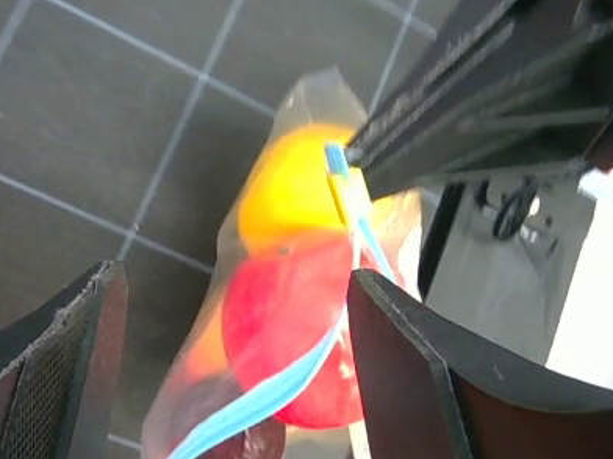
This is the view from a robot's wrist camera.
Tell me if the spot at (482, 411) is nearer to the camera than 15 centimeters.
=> Yes
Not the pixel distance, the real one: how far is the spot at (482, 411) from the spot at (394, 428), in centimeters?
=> 3.8 centimeters
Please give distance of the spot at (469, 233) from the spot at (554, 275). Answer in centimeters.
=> 7.5 centimeters
